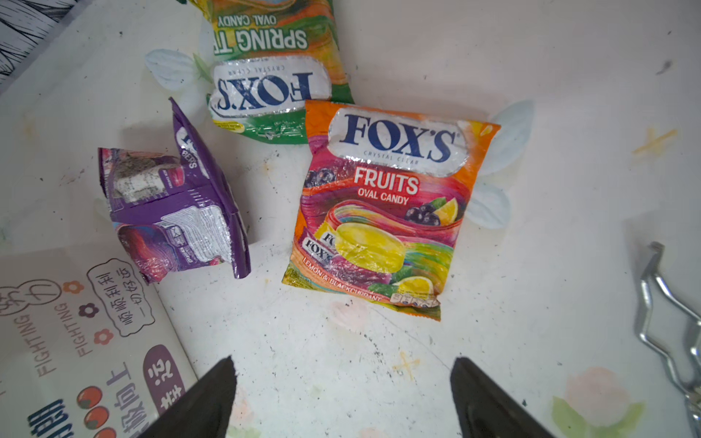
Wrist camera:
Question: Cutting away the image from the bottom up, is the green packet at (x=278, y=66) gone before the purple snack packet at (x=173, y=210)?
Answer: No.

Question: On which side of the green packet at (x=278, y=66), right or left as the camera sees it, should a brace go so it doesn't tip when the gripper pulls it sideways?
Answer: Right.

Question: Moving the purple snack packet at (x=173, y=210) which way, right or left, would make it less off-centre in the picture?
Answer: Right.

